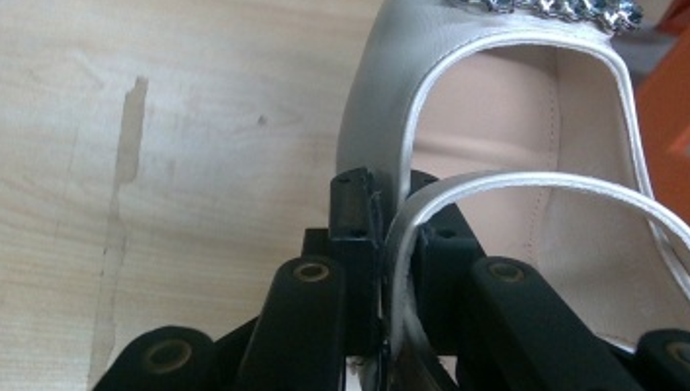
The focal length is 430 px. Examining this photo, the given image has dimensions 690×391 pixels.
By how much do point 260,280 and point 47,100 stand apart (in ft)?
0.44

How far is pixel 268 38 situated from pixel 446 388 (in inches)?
8.45

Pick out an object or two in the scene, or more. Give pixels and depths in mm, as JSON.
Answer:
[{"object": "strap", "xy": [399, 251], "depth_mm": 85}]

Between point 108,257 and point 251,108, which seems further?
point 251,108

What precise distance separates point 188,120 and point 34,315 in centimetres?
11.2

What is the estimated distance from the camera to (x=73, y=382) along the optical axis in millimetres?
184

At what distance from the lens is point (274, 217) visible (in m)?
0.22

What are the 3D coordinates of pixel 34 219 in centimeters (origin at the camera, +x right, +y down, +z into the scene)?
(-14.0, 1.1, 18.9)

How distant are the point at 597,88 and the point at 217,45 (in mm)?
184

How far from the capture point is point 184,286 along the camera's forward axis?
20.4 centimetres

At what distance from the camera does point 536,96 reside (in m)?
0.16

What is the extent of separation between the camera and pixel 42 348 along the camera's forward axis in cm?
18.2

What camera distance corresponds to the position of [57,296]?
187mm

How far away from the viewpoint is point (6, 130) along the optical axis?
0.631 feet

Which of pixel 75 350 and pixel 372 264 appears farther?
pixel 75 350

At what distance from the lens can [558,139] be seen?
0.16m

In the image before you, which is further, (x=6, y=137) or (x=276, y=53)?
(x=276, y=53)

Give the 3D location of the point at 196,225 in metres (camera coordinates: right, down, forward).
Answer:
(-0.074, 0.015, 0.211)
